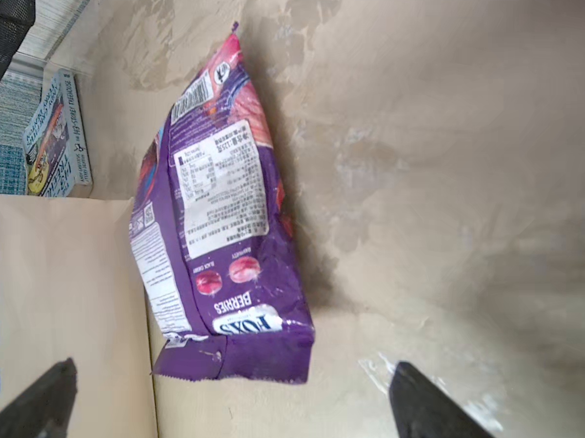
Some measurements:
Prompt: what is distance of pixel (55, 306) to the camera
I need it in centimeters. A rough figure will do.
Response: Looking through the camera, pixel (55, 306) is about 19 centimeters away.

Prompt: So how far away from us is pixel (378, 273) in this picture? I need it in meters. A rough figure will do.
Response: The z-distance from the camera to pixel (378, 273) is 0.14 meters.

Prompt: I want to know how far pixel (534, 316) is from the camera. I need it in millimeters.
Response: The camera sees pixel (534, 316) at a depth of 115 millimeters.

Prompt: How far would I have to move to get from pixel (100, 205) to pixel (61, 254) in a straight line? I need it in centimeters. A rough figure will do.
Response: Straight-line distance, pixel (100, 205) to pixel (61, 254): 5 centimeters.

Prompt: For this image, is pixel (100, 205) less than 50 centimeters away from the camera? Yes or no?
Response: yes

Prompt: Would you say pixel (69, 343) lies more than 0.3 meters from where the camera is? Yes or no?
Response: no

